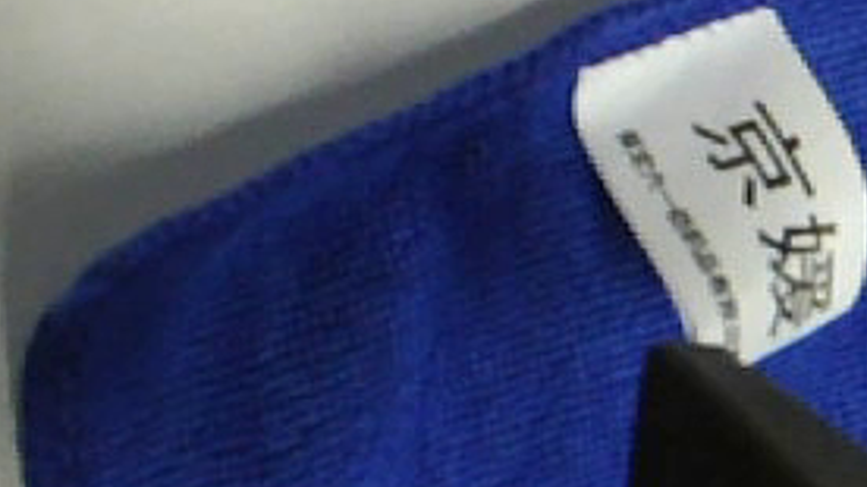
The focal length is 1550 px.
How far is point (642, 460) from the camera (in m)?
0.117
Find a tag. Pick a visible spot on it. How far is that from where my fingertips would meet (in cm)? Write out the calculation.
Where the fingertips would meet: pixel (206, 464), depth ≈ 12.1 cm
Tag: pixel (733, 177), depth ≈ 15.1 cm
Forward = object depth − fingertip depth = 15.1 − 12.1 = 3.0 cm
Right of the fingertips ≈ 5.1 cm
Down from the fingertips ≈ -2.0 cm
Distance = √(forward² + right² + down²) = √(3.0² + 5.1² + (-2.0)²) = 6.2 cm
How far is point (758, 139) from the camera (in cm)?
15.3
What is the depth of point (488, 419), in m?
0.152
